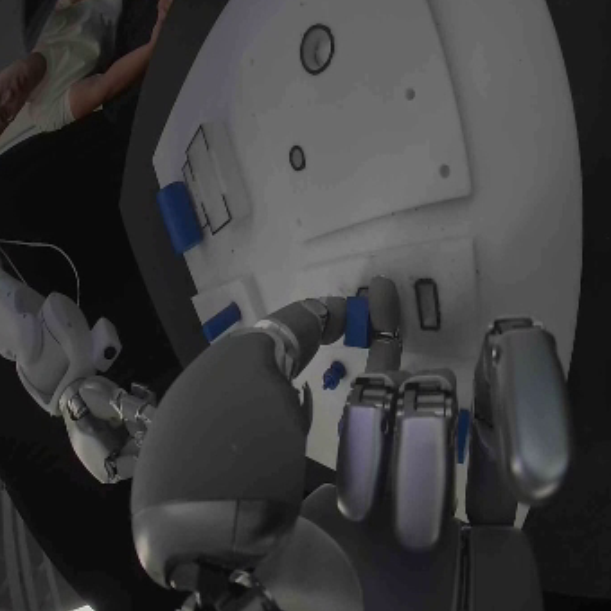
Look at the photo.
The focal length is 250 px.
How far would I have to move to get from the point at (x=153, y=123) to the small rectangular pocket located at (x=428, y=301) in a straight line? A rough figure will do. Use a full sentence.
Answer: The Euclidean distance from the point at (x=153, y=123) to the small rectangular pocket located at (x=428, y=301) measures 37 centimetres.
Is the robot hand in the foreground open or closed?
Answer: Partly closed, pinching an object
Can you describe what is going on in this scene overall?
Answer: A robotic hand with metallic grey fingers is reaching over a white table and pinching a small blue block above a white panel with dark-outlined openings. Other blue pieces lie around the table. Another robotic hand and part of a person are visible on the left side of the view.
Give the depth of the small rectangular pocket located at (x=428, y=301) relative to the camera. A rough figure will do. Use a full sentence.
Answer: From the viewpoint of this photo, the small rectangular pocket located at (x=428, y=301) is 12 centimetres away.
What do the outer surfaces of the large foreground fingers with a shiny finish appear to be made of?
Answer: Metal, or metallic-looking plastic
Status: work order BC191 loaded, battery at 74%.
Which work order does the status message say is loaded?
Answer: The loaded work order is BC191.
